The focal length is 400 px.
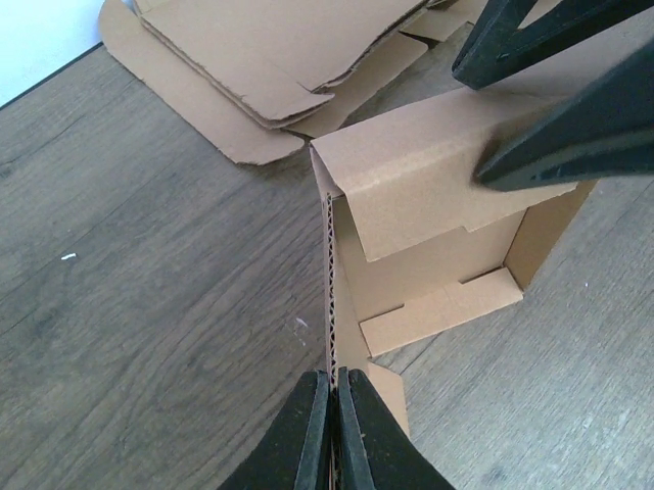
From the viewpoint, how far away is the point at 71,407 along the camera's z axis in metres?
0.32

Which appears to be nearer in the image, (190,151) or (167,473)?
(167,473)

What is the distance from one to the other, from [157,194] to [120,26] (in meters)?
0.26

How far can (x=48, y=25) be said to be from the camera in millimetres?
473

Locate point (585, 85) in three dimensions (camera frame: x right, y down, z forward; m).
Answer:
(0.088, -0.057, 0.138)

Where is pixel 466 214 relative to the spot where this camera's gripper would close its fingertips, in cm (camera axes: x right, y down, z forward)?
(4.9, -4.7, 5.1)

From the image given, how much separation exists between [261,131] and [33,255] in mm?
250

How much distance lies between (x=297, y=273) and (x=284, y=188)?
0.288 feet

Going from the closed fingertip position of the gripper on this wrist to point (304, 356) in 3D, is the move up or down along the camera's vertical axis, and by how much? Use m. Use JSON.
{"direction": "down", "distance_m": 0.051}

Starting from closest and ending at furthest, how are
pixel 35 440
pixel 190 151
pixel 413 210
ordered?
pixel 413 210 < pixel 35 440 < pixel 190 151

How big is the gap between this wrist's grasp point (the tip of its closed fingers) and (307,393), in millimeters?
20

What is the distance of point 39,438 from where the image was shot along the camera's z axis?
30.9cm

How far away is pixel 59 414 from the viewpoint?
315 mm

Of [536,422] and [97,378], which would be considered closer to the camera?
[536,422]

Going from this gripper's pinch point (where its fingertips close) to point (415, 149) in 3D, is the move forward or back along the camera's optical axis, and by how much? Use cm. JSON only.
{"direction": "forward", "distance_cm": 3.6}

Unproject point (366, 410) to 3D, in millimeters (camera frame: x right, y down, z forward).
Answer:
(6, 28, 69)

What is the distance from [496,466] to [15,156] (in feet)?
1.79

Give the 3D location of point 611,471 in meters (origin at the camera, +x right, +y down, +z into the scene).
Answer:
(0.187, 0.148, 0.264)

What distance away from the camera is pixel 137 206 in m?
0.39

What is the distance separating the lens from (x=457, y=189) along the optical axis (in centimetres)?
13.9

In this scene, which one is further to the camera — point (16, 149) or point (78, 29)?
point (78, 29)

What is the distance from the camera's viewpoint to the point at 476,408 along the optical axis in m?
0.29

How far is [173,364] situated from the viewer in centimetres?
32.2

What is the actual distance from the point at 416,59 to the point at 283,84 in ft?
0.46

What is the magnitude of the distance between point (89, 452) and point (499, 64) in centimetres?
36.6

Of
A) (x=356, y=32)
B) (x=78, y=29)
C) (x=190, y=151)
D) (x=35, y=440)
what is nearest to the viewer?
(x=35, y=440)

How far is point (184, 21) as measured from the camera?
0.48 m
